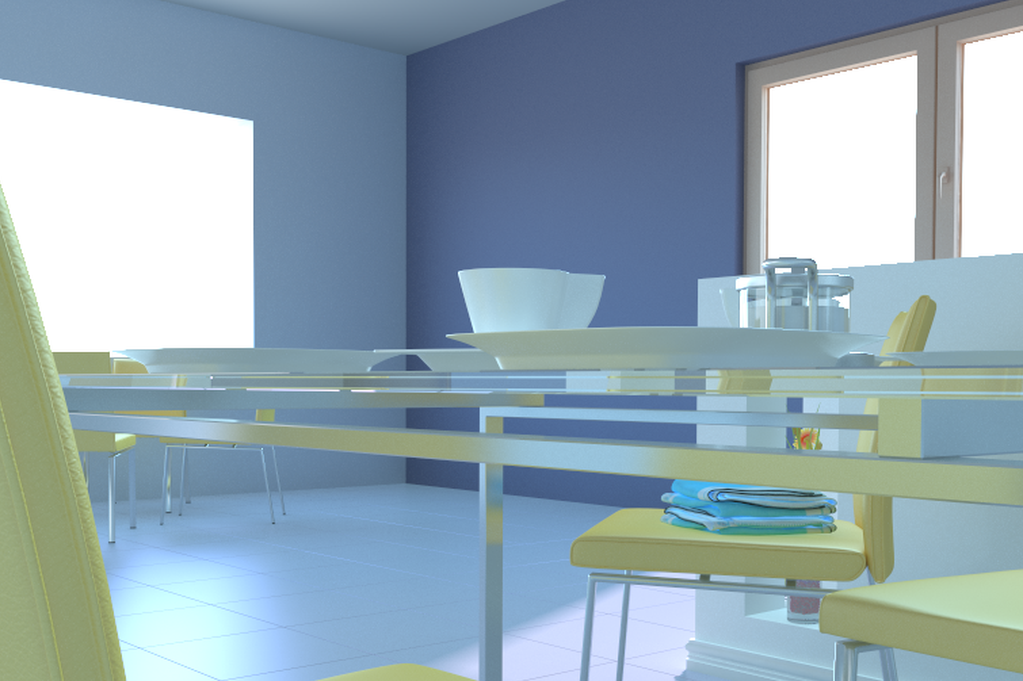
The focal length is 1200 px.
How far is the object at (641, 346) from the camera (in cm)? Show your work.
Opposite edges: (459, 341), (881, 343)
True span ≈ 24.9 cm
Span in pixels = √((881 - 459)² + (343 - 341)²) = 422 px
Distance = focal length · true span / span in pixels = 1200 · 24.9 / 422 = 70.8 cm
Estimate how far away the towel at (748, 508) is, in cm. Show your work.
Opposite edges: (663, 501), (835, 509)
True span ≈ 25.1 cm
Span in pixels = √((835 - 663)² + (509 - 501)²) = 172 px
Distance = focal length · true span / span in pixels = 1200 · 25.1 / 172 = 175.1 cm
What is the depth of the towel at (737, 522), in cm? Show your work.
Opposite edges: (662, 518), (835, 527)
True span ≈ 25.2 cm
Span in pixels = √((835 - 662)² + (527 - 518)²) = 173 px
Distance = focal length · true span / span in pixels = 1200 · 25.2 / 173 = 174.8 cm
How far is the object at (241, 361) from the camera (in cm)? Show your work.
Opposite edges: (113, 353), (394, 357)
True span ≈ 25.3 cm
Span in pixels = √((394 - 113)² + (357 - 353)²) = 281 px
Distance = focal length · true span / span in pixels = 1200 · 25.3 / 281 = 108.0 cm
